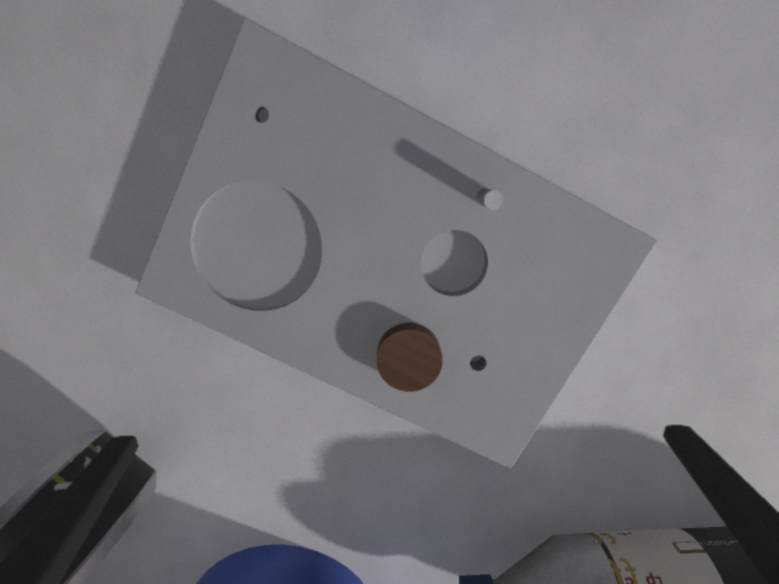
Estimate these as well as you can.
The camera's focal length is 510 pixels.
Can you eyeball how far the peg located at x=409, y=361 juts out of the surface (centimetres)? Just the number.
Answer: 0.9
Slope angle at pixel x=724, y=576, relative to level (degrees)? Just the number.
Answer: 66
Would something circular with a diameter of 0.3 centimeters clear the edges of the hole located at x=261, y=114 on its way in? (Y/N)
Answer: Y.
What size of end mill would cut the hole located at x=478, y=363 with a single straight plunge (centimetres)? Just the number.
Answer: 0.7
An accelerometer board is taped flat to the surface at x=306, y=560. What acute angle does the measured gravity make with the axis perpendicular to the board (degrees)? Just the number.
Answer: 90
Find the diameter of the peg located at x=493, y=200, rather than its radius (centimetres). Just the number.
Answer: 0.6
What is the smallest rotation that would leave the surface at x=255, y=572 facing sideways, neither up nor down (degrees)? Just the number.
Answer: 0
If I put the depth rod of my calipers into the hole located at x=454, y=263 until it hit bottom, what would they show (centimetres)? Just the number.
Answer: 0.7
